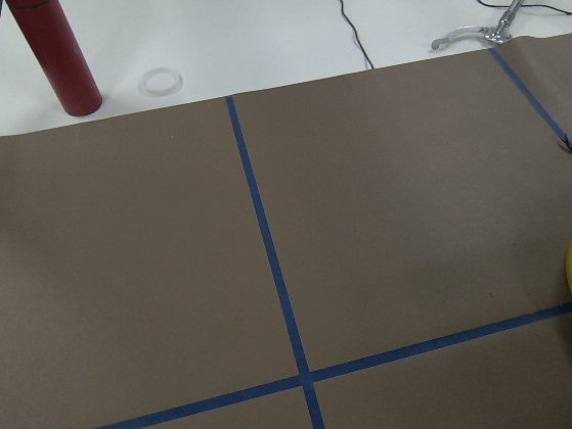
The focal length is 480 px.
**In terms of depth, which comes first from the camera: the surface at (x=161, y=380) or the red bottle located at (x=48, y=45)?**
the surface at (x=161, y=380)

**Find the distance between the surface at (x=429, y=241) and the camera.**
roughly 449 mm

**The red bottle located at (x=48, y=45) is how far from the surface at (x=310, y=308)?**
roughly 474 mm

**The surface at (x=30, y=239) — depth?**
roughly 466 mm

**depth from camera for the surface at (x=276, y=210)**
roughly 468 mm

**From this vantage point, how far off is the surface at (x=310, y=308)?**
roughly 409 mm

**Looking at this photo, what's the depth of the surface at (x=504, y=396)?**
roughly 374 mm

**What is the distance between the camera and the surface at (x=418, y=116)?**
roughly 553 mm

